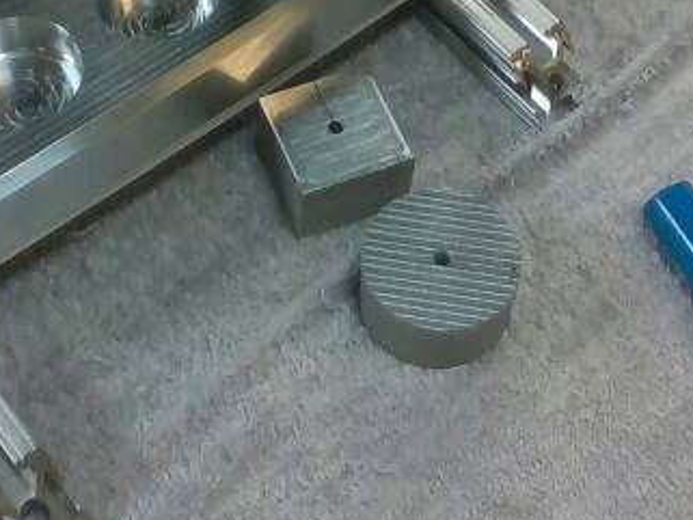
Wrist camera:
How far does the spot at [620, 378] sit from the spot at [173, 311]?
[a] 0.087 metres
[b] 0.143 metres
b
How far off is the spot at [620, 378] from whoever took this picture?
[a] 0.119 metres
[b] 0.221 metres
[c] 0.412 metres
c
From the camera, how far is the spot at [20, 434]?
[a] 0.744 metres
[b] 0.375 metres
b
